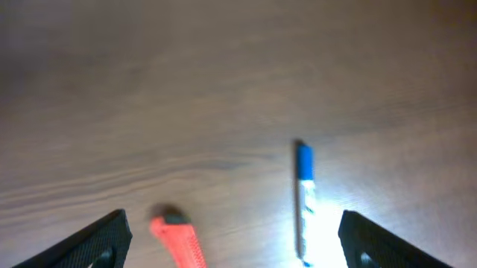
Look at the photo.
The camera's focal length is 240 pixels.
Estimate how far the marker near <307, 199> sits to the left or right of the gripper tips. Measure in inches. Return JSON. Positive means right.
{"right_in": 3.1}
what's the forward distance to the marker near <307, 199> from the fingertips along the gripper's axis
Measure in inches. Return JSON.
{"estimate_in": 5.6}
